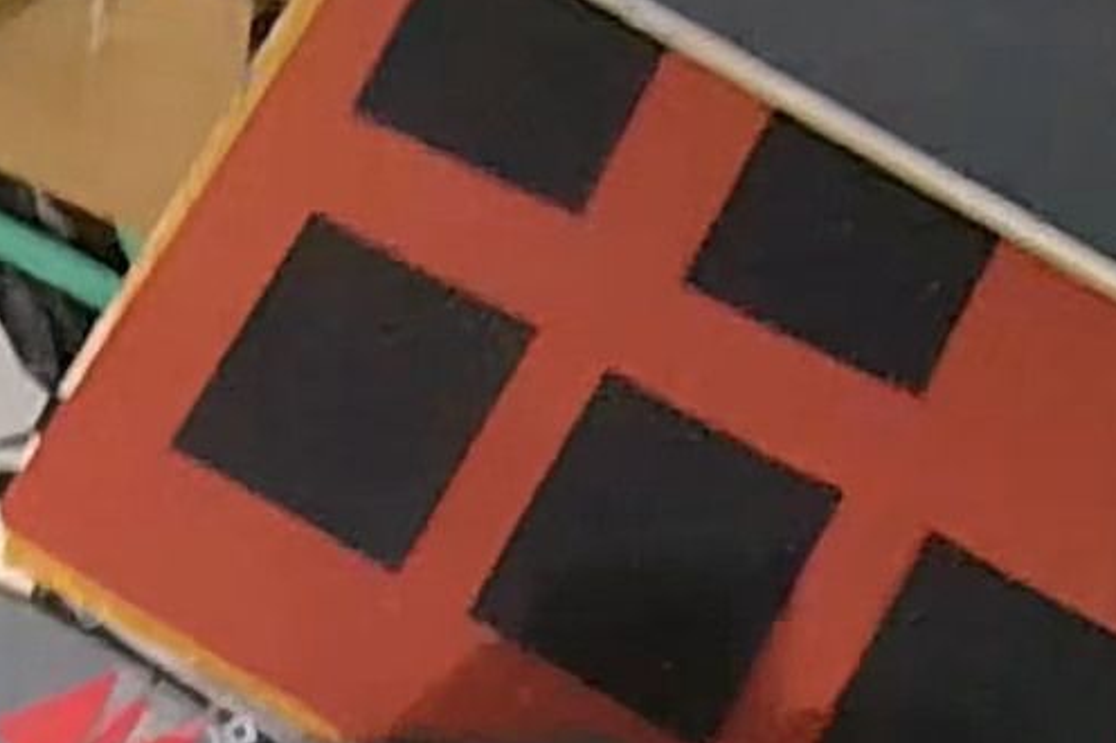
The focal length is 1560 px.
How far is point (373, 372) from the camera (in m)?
0.535
